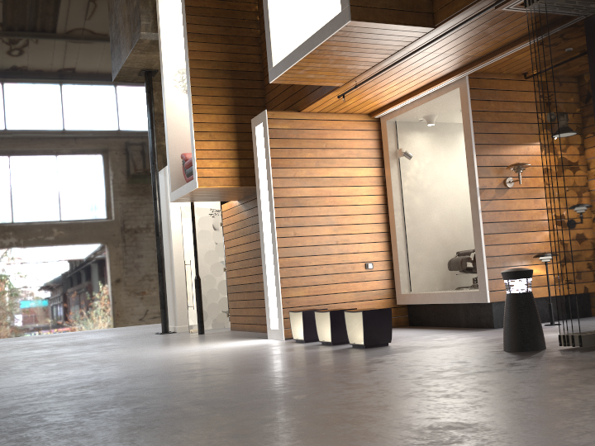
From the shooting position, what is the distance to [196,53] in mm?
10806

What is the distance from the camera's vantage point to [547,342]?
6.63 meters

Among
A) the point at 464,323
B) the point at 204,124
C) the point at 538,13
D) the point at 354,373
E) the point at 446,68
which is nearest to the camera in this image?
the point at 354,373

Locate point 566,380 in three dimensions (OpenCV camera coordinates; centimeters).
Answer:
(161, 94, 435)

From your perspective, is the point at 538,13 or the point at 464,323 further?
the point at 464,323

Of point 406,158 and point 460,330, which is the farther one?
point 406,158

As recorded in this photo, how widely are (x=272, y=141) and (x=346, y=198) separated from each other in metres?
1.32

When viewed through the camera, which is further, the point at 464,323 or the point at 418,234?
the point at 418,234

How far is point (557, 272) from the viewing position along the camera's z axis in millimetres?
6073

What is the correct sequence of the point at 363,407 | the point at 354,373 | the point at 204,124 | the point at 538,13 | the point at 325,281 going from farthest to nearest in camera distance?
the point at 204,124
the point at 325,281
the point at 538,13
the point at 354,373
the point at 363,407

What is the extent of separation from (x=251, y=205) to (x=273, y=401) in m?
7.57

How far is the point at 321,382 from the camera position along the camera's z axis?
16.8ft

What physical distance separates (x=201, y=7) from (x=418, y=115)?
361 centimetres

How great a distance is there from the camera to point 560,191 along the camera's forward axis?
5992 millimetres

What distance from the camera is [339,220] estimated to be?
1012 cm

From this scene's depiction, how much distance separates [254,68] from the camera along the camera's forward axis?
1115 centimetres

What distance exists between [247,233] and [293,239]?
242 cm

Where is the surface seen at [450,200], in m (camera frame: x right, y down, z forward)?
(2.24, -0.33, 10.68)

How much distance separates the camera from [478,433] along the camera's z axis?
3.11 metres

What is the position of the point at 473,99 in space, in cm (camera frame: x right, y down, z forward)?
(210, -147, 872)

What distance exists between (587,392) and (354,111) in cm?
692

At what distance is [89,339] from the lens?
1388 cm

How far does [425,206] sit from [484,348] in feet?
13.9
